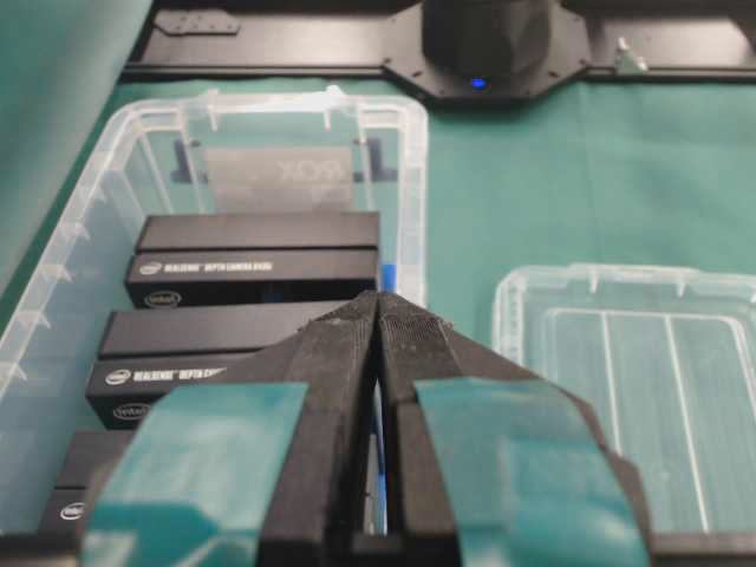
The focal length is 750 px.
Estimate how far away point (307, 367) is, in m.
0.103
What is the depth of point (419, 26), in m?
0.767
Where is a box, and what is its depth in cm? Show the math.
Position in the image: (268, 277)
Opposite edges: (126, 281), (377, 273)
Size in pixels = sqrt((377 - 126)**2 + (281 - 273)**2) = 251 px
Real size ~ 13.9 cm
Distance = focal length * real size / size in pixels = 750 * 13.9 / 251 = 41.5 cm
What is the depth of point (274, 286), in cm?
41.6
